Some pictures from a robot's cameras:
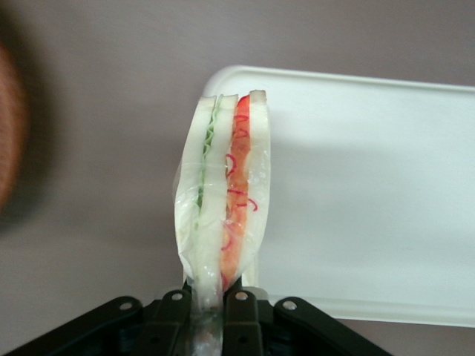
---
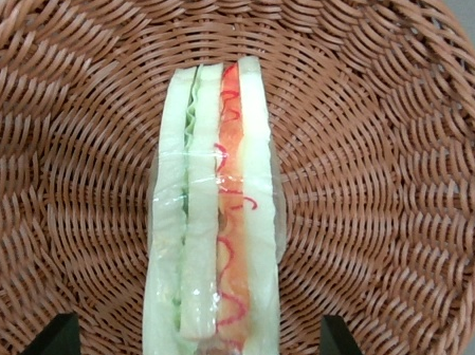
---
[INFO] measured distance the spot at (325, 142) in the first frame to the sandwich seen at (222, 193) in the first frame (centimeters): 18.4
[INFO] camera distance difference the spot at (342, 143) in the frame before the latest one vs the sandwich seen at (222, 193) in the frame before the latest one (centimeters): 15.2
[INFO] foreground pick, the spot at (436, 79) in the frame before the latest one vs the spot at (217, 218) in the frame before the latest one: spot at (217, 218) in the frame before the latest one
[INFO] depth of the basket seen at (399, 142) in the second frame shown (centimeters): 24.1
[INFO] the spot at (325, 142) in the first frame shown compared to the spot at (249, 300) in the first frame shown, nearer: spot at (249, 300) in the first frame shown
